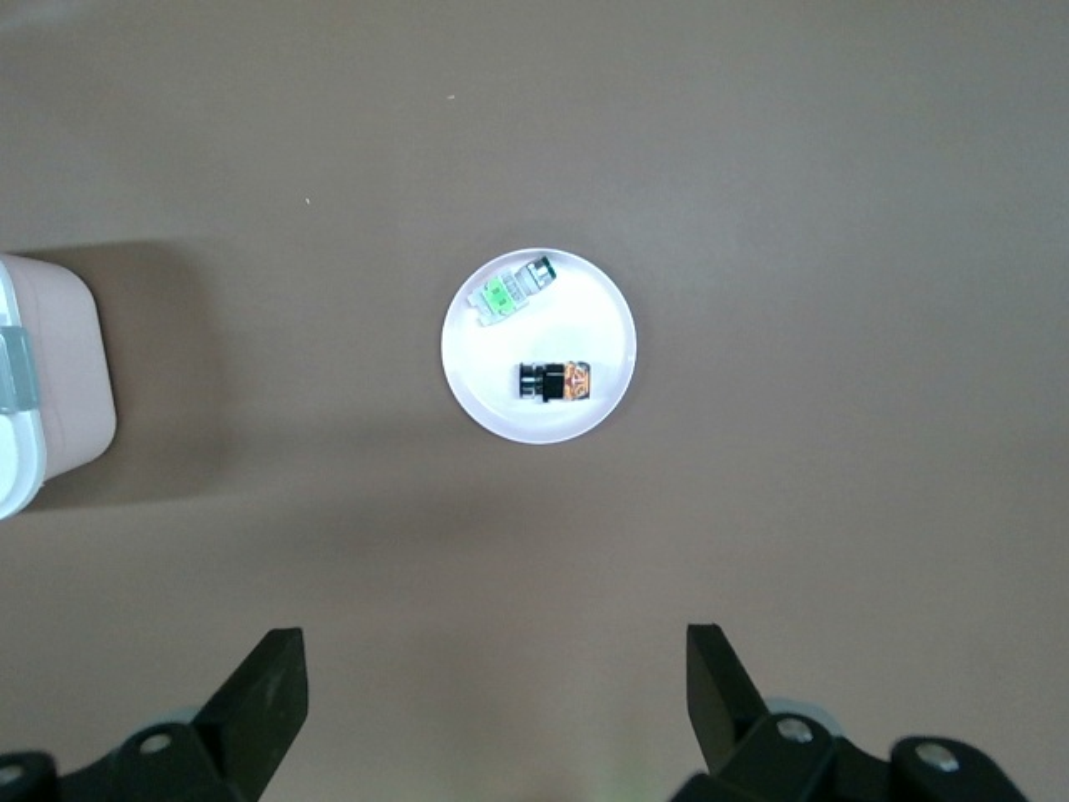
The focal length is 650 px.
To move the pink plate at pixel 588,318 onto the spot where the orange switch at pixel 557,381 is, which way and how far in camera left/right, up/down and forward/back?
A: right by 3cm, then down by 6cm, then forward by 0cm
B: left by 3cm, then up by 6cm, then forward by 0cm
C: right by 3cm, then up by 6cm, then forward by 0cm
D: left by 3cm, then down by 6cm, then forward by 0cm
D
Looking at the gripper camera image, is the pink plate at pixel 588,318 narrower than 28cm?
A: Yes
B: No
A
